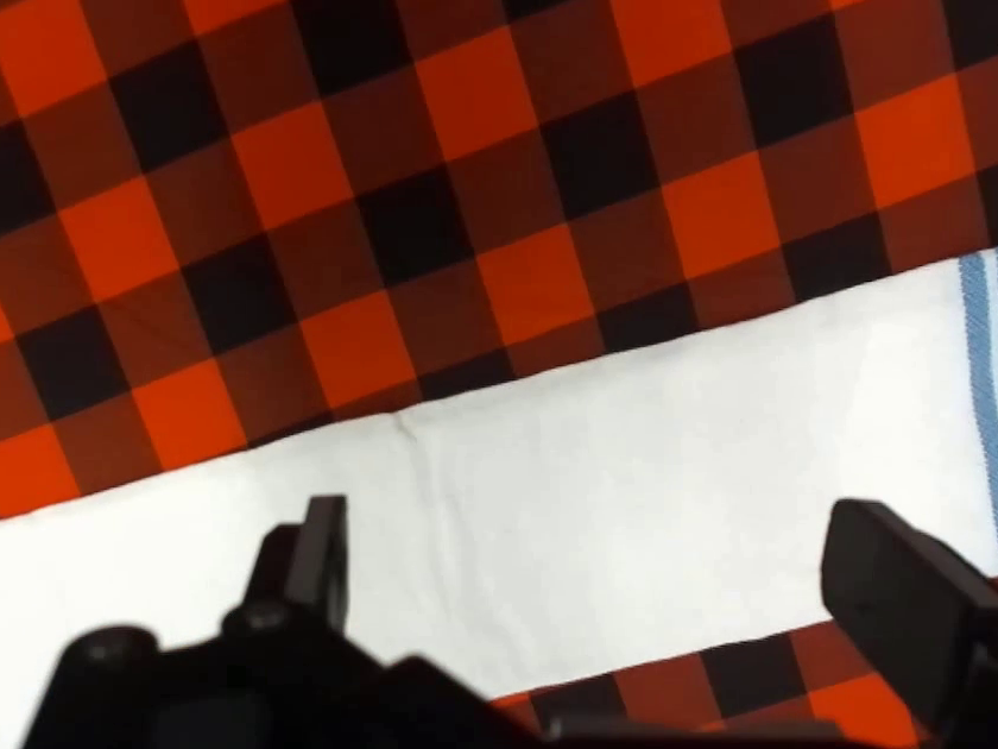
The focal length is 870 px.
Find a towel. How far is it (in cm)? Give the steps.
Position in the image: (588, 503)
Edge pixels: (438, 402), (508, 692)
Span in the image = √((508 − 438)² + (692 − 402)²) = 298 px
Real span ≈ 14.1 cm
Distance from the camera = focal length × real span / span in the image = 870 × 14.1 / 298 = 41.2 cm
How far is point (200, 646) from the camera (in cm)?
12.0
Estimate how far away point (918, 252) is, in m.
0.36
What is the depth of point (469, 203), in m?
0.36
